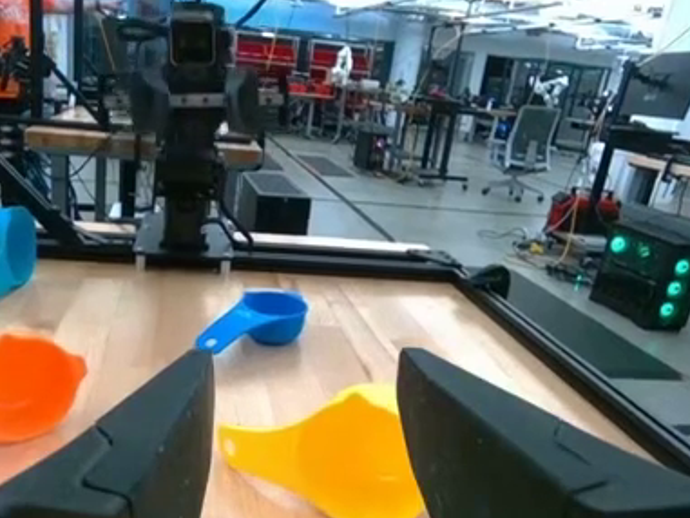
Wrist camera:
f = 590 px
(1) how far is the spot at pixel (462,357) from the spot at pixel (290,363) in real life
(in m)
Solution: It's about 0.180 meters.
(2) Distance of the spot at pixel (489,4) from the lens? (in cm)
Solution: It's roughly 530.9 centimeters from the lens.
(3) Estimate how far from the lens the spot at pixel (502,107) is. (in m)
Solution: That's 5.493 meters.
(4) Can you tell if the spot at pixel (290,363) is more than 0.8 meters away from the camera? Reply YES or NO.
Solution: NO.
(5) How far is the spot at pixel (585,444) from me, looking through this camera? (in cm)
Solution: 7.5 centimeters, roughly.
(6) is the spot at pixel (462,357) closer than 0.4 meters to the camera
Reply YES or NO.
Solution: NO.
